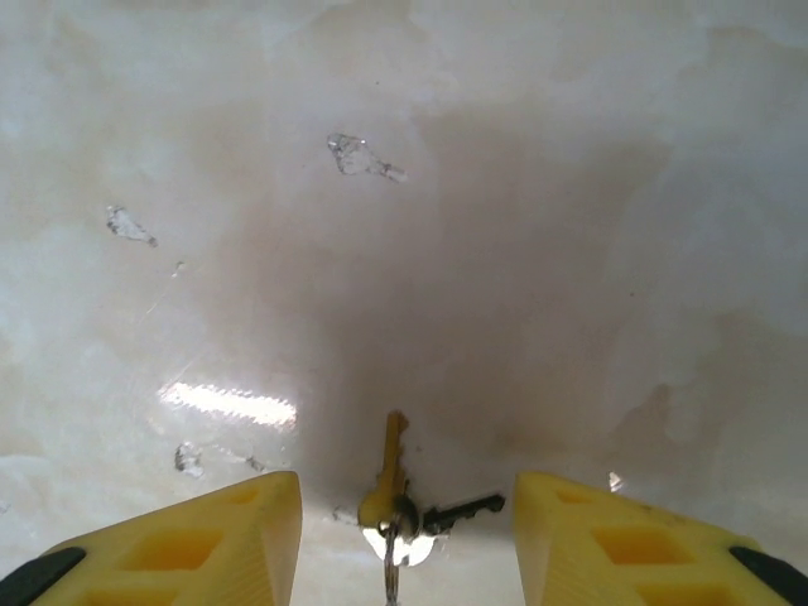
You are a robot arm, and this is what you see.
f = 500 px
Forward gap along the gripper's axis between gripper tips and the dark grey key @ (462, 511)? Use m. 0.007 meters
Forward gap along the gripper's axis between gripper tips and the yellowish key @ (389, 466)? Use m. 0.011 meters
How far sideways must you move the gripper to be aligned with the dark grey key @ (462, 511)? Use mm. 12 millimeters right
